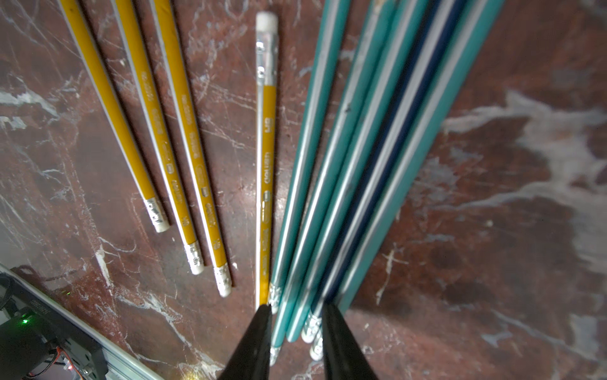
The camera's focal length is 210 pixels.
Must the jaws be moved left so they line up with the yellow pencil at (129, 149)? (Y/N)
Y

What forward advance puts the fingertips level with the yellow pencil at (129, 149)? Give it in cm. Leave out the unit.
4.5

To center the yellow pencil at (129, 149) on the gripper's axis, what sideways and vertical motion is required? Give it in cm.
left: 8.8, up: 5.6

